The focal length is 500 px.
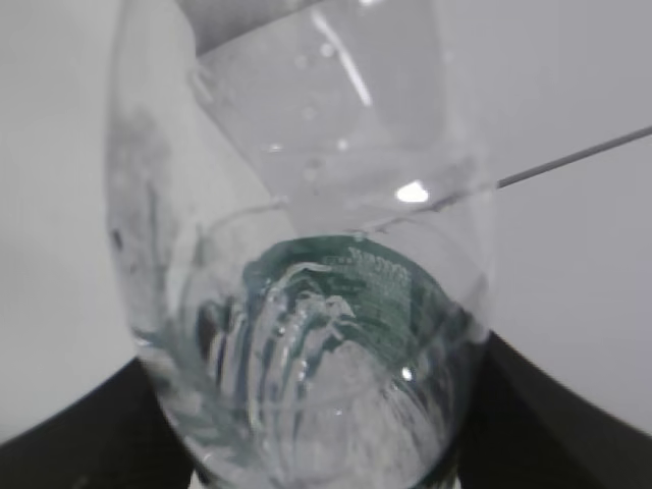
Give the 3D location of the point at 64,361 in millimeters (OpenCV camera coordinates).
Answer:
(-159, 81, 304)

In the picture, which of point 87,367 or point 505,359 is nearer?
point 505,359

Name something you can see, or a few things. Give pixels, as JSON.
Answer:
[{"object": "green label", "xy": [357, 295]}, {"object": "bottle", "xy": [307, 307]}]

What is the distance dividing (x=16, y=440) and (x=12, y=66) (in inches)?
14.29

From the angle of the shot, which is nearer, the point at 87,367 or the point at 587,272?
the point at 587,272

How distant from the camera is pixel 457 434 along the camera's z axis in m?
0.105

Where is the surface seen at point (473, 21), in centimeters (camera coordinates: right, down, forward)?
(7.5, -10.6, 26.2)

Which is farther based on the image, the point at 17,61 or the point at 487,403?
the point at 17,61

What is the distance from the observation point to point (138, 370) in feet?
0.291

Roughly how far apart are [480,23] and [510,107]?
46 millimetres

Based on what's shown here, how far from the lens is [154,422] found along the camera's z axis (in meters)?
0.081

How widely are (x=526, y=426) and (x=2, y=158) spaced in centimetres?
34.5

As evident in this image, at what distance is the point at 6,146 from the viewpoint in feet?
1.062

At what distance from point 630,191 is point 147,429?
257mm

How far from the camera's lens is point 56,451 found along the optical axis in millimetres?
65

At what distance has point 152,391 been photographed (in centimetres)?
8.2

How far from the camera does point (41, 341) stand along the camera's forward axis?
0.293 metres

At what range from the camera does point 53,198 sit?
34.6cm
